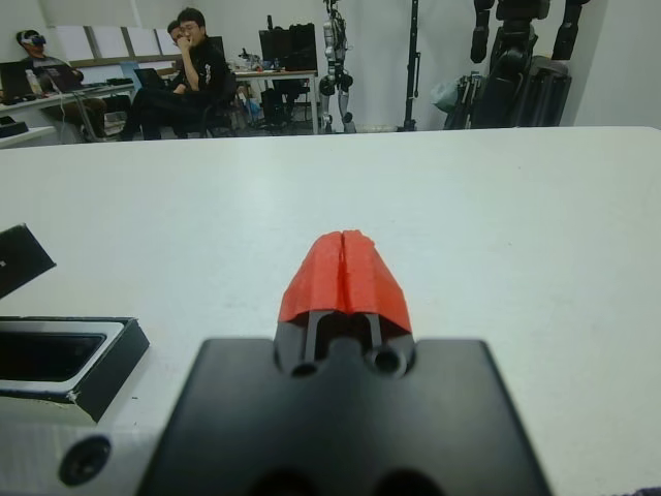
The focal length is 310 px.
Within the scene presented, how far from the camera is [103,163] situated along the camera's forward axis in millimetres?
526

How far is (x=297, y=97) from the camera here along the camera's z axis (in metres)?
2.858

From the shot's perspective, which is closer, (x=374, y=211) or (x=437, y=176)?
(x=374, y=211)

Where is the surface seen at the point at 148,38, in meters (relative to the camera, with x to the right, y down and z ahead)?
(-1.968, -2.339, 3.093)

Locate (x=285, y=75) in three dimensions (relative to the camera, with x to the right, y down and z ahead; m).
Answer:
(-0.445, -1.546, 2.482)

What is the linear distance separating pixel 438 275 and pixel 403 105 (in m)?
2.698

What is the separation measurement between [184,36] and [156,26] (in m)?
1.205

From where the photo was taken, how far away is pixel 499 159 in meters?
0.434

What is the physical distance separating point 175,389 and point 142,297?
9.1cm

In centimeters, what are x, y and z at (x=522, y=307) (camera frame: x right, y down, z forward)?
(10.8, 2.4, 18.3)

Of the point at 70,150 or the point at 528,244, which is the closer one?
the point at 528,244

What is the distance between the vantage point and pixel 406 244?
252mm

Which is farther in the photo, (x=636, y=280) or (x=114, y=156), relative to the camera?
(x=114, y=156)

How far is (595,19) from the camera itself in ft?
5.189

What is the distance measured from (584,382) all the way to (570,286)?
80 millimetres

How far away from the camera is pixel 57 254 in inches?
10.36

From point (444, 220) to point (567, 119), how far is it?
7.433ft

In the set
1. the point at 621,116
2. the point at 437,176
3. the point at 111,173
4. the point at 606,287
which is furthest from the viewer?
the point at 621,116

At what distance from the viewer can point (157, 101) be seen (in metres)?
2.379

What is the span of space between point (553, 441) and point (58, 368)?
20.8 centimetres

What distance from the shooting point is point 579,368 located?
146mm

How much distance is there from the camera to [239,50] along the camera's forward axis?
2.746 metres

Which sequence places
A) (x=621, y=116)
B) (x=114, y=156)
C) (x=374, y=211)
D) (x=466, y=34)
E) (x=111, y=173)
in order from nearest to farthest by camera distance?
(x=374, y=211), (x=111, y=173), (x=114, y=156), (x=621, y=116), (x=466, y=34)
